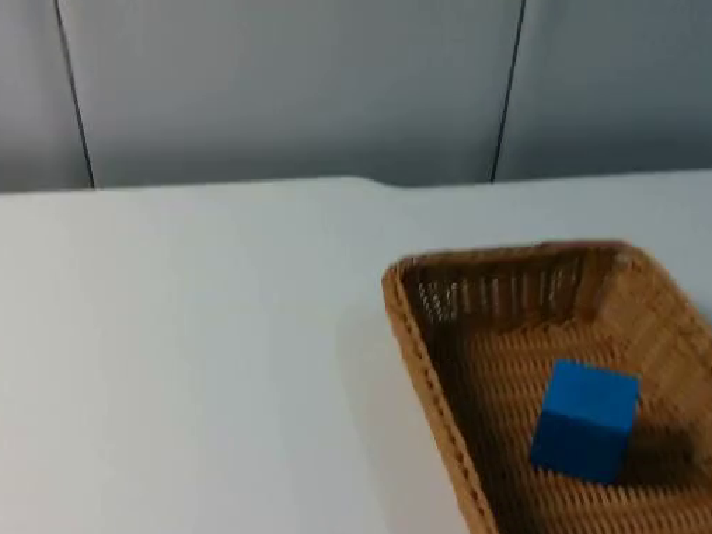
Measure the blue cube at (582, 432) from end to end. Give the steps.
Physical size ≈ 6.8 cm
Edge pixels: (571, 474), (600, 369)
Size in pixels = √((600 − 571)² + (474 − 369)²) = 109 px
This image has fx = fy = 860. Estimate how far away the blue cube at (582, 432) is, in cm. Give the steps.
Distance = focal length × physical size ÷ size in pixels = 860 × 6.8 ÷ 109 = 53.7 cm
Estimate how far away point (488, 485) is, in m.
0.537
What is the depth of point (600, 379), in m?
0.532
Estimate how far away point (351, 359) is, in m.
0.638
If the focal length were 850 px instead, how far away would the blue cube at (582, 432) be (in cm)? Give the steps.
Distance = focal length × physical size ÷ size in pixels = 850 × 6.8 ÷ 109 = 53.0 cm
